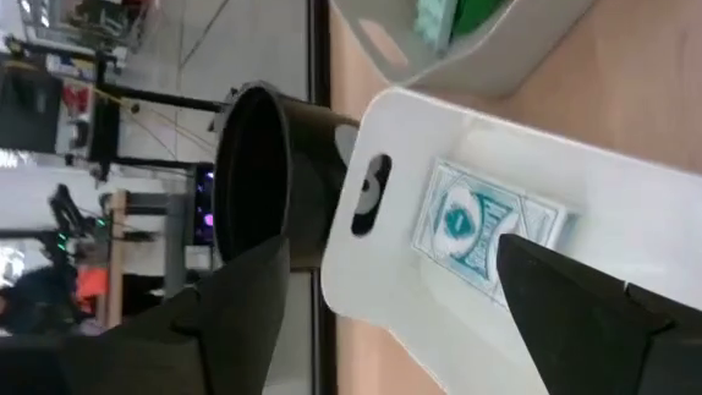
Determine whether the white tray at (643, 236) is positioned to the right of the gripper in the frame.
yes
For this image, determine the depth of the white tray at (643, 236). Report lengths in centimeters.
around 18.4 cm
The blue-patterned card pack at (478, 226) — how far ahead of the fingertips along the approach axis, in centimeters?
around 12.4 cm
Is the blue-patterned card pack at (478, 226) on the gripper's line, within 4.9 cm?
no
